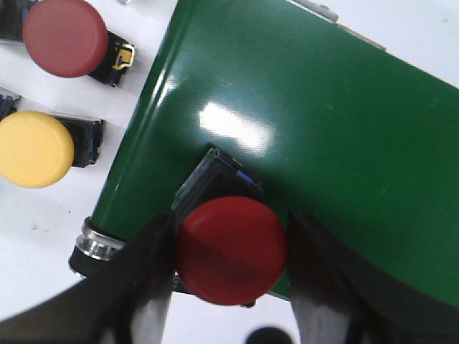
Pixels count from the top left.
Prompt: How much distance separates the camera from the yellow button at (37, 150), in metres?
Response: 0.171 metres

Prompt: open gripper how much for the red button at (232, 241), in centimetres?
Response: 3.8 centimetres

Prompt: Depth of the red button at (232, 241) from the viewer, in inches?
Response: 4.7 inches

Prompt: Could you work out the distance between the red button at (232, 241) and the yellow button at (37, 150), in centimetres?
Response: 11.2 centimetres

